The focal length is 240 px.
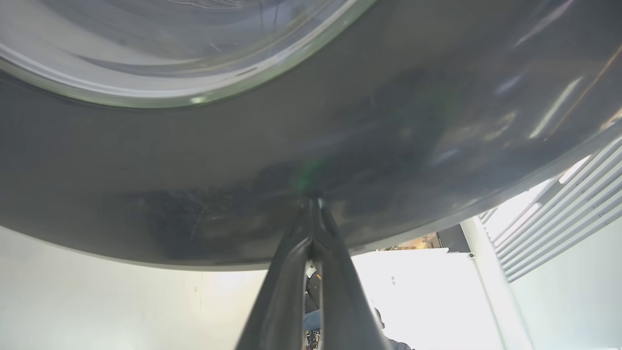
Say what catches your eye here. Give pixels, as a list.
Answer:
- glass (169, 39)

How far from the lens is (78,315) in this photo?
1.580 ft
